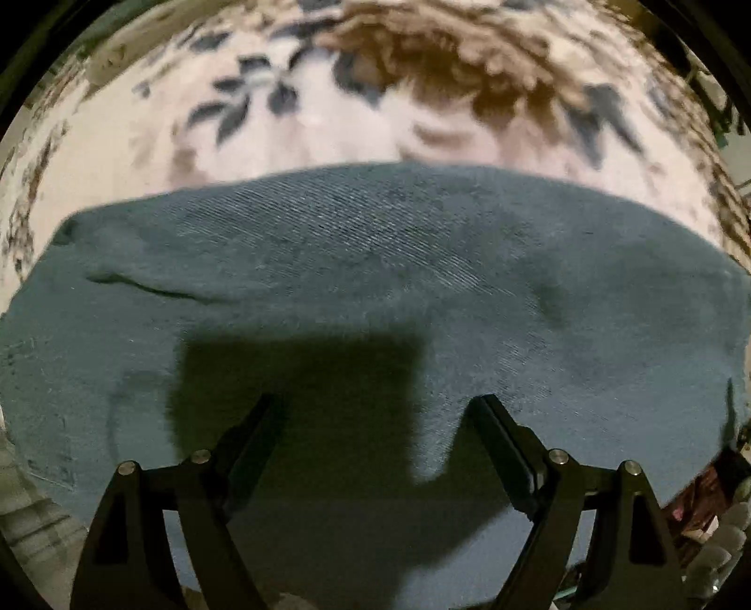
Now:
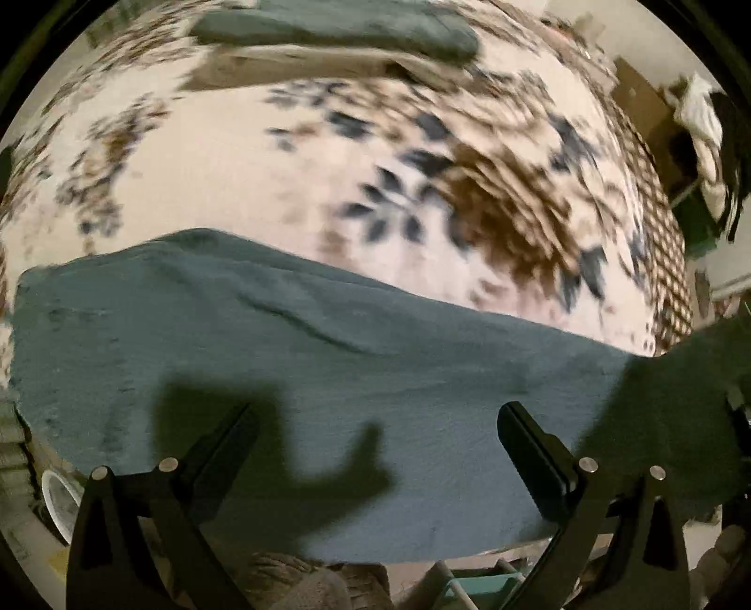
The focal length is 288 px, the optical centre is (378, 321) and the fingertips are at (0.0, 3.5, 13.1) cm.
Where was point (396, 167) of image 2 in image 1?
[263, 49]
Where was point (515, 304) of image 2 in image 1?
[493, 154]
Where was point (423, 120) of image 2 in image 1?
[302, 1]
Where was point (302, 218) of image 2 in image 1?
[150, 154]
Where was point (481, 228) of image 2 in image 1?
[397, 63]
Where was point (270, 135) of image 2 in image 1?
[135, 93]
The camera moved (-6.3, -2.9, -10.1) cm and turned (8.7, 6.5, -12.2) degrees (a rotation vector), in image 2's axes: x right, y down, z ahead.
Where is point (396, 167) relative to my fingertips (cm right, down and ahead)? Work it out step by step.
Same point in image 1: (263, 49)
Lens distortion: too large to triangulate
Estimated depth ~ 22.0 cm
Right of the camera ~ 1.6 cm
Down from the camera ~ -13.1 cm
Offset = (right, down, depth) - fingertips = (1.6, -13.1, 22.0) - (0.0, 3.5, 13.1) = (1.6, -16.6, 8.9) cm
Would closing now pinch that exact spot? no
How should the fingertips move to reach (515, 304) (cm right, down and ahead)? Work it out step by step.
Same point in image 1: (493, 154)
Lens distortion: too large to triangulate
Estimated depth ~ 21.2 cm
Right of the camera ~ 11.0 cm
Down from the camera ~ -1.4 cm
Offset = (right, down, depth) - fingertips = (11.0, -1.4, 21.2) - (0.0, 3.5, 13.1) = (11.0, -4.9, 8.1) cm
Would closing now pinch that exact spot? no
